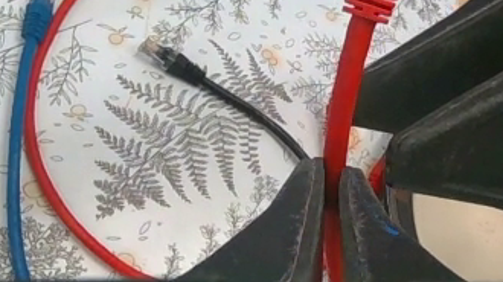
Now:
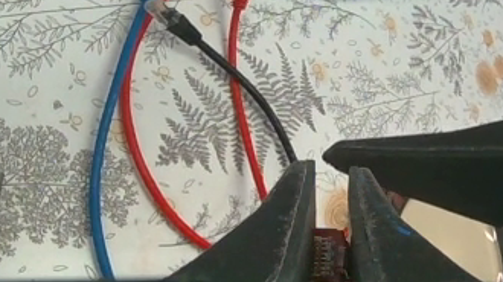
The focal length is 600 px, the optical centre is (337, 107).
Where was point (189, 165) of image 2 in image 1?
[140, 206]
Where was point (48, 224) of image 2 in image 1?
out of view
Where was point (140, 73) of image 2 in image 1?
[50, 120]
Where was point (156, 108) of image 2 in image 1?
[80, 155]
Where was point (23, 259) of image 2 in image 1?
out of view
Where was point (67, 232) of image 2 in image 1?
out of view
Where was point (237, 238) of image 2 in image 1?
on the gripper
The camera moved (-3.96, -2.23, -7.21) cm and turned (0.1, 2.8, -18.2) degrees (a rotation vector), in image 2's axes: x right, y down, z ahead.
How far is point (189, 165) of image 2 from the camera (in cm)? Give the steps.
Match in image 1: (140, 206)
Lens distortion: small
With the camera's turn undone = (140, 206) rotated by (-0.1, -2.8, 18.2) degrees = (86, 136)
Disparity in x = 86 - 189 = -103 px
Pixels from centre = 86 - 337 = -251 px
Depth = (focal length × move right - pixels from centre × move ahead) / disparity = (600 × (-3.96) - (-251) × (-7.21)) / (-103) = (-2376 - 1809.71) / (-103) = -4185.71 / (-103) = 40.6 cm
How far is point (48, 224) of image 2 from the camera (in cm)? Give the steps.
Match in image 1: out of view, so can't triangulate
Estimated depth ≈ 33.3 cm
